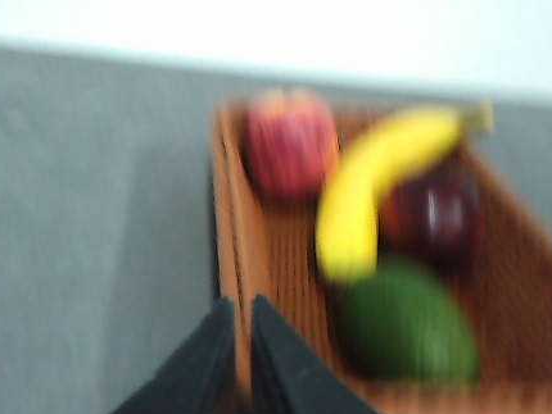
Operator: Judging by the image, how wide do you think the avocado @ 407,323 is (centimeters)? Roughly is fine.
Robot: 6 cm
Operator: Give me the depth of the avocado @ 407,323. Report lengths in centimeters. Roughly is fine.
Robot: 29 cm
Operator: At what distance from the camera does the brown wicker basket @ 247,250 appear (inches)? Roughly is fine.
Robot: 12 in
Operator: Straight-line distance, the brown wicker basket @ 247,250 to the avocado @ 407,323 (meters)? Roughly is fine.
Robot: 0.09 m
